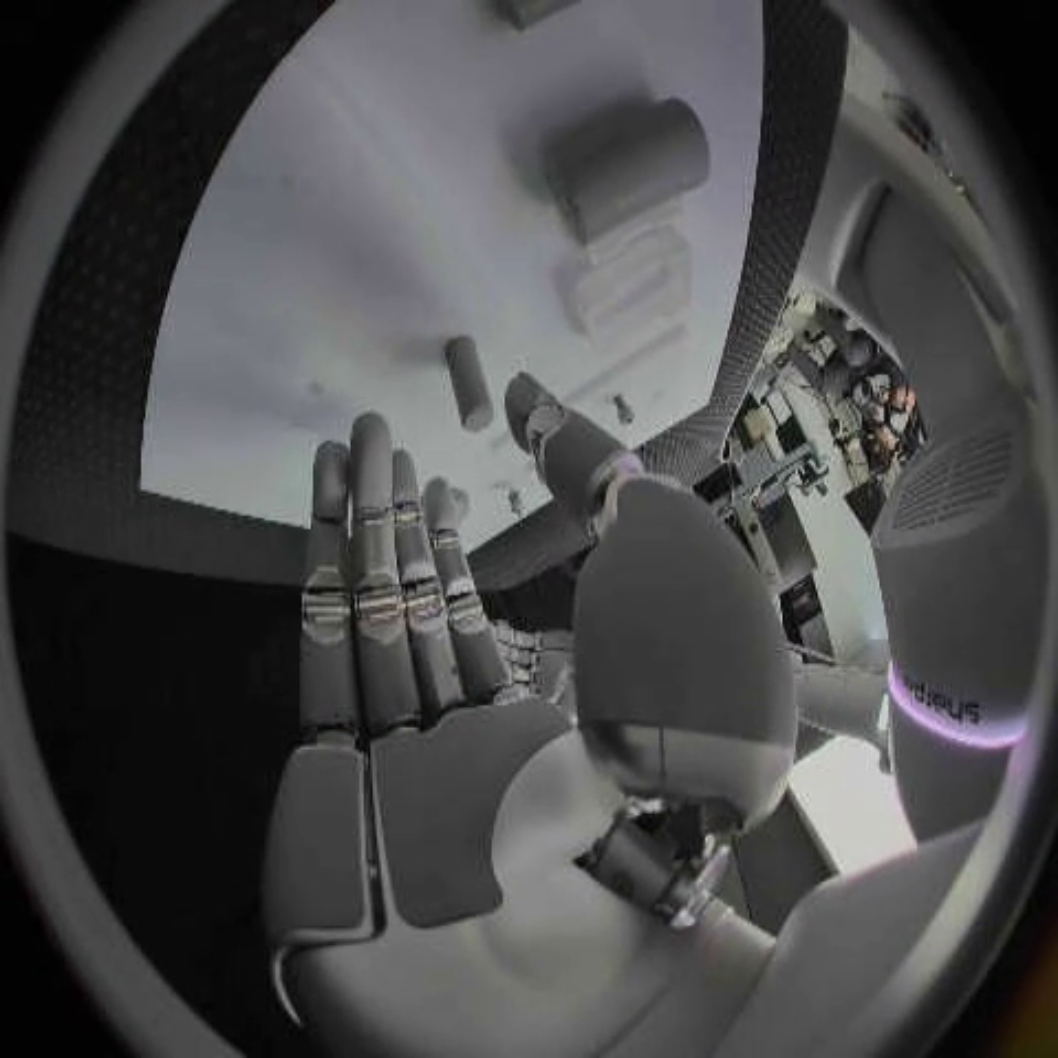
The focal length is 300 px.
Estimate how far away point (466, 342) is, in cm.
13.4
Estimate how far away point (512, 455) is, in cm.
26.0
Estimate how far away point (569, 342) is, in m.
0.173
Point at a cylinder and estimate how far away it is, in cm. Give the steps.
Location: (461, 353)
Opposite edges: (457, 338), (480, 428)
Apparent span = √((480 - 457)² + (428 - 338)²) = 93 px
Physical span ≈ 4.2 cm
Depth = focal length · physical span / apparent span = 300 · 4.2 / 93 = 13.5 cm
